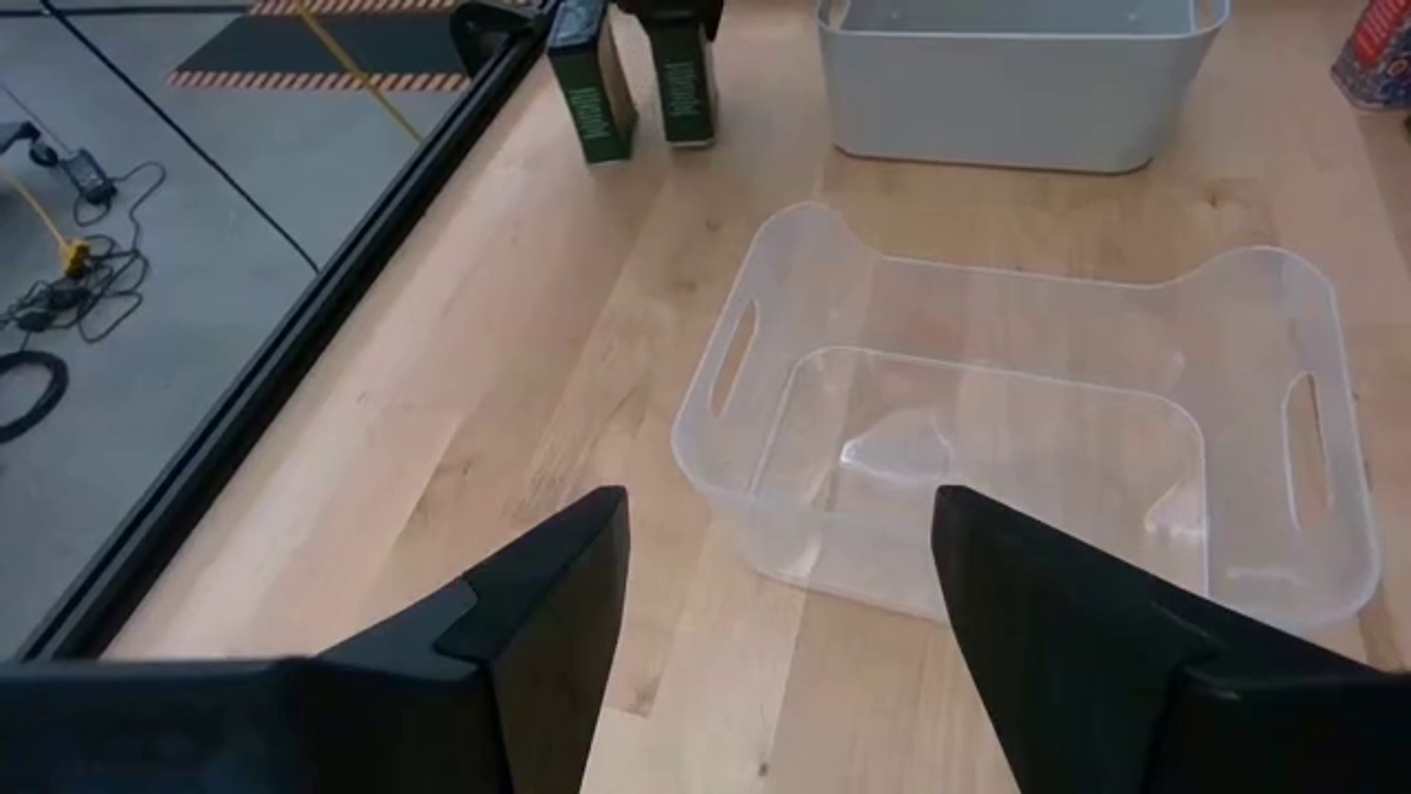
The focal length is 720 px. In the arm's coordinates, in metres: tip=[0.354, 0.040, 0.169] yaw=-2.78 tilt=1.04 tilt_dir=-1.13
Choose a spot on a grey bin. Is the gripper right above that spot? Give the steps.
Grey bin: at (1026, 84)
Going straight down, the gripper lands at: (815, 781)
Error right in the picture ≈ 0.138 m
Error up in the picture ≈ 0.297 m
Picture right, in the arm's axes = (cos(yaw), sin(yaw)) = (cos(-2.78), sin(-2.78)) = (-0.935, -0.354)
Picture up, in the arm's axes = (-sin(yaw), cos(yaw)) = (0.354, -0.935)
Move = error right · picture right + error up · picture up = 0.138 · (-0.935, -0.354) + 0.297 · (0.354, -0.935) = (-0.024, -0.327) m
New position = tip + move = (0.354, 0.040) + (-0.024, -0.327) = (0.330, -0.287) m
Length of the move = √((-0.024)² + (-0.327)²) = 0.328 m
Lined up (within 0.02 m)? 0.328 ≥ 0.02, so no
